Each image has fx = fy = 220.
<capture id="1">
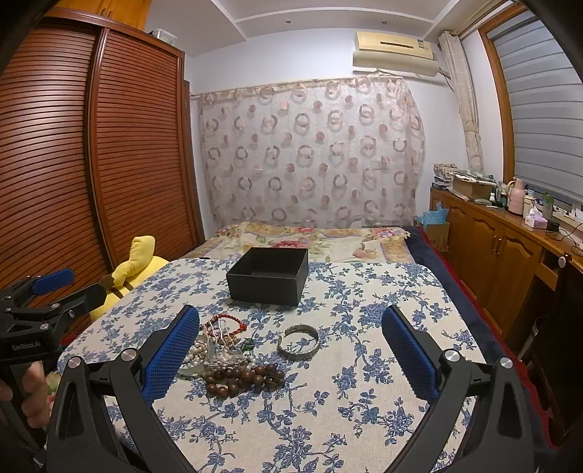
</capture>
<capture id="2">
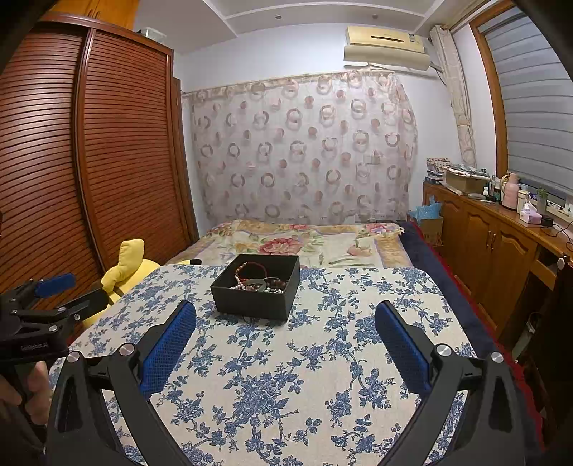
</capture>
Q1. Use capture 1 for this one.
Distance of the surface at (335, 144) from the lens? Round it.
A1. 6 feet

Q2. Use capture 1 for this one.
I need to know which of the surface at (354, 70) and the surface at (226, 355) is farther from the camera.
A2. The surface at (354, 70)

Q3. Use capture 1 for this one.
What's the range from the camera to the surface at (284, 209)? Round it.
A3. 7 feet

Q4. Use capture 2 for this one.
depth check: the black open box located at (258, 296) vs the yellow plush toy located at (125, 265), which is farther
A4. The yellow plush toy

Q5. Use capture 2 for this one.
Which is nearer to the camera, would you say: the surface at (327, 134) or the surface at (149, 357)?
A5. The surface at (149, 357)

